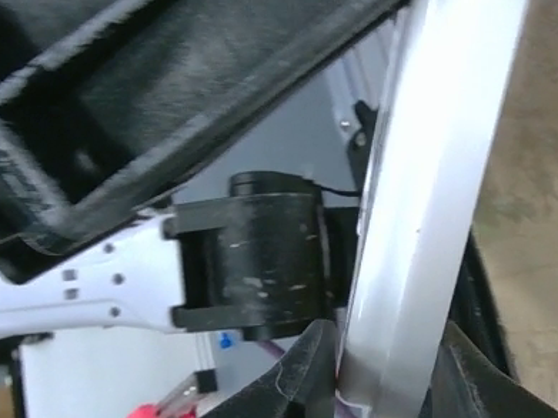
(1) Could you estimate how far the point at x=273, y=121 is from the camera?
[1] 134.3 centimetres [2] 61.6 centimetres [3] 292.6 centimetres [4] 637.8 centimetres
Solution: [2]
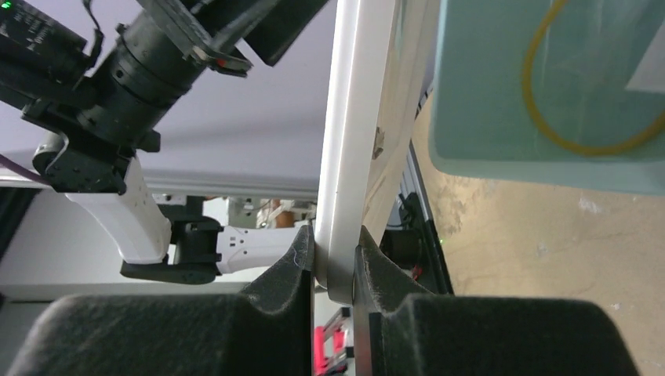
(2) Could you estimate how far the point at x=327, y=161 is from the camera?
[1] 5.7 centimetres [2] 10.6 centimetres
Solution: [2]
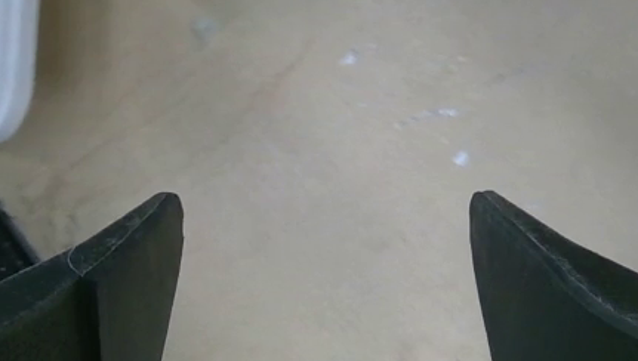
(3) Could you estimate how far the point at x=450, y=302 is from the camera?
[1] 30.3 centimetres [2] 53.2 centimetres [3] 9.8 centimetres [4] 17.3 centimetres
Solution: [1]
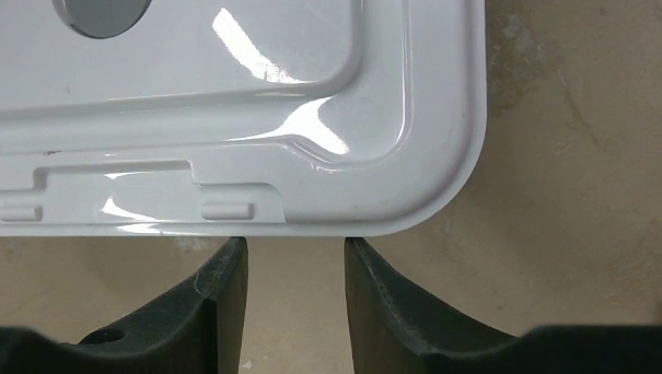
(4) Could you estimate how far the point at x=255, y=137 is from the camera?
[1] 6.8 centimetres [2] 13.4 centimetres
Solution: [2]
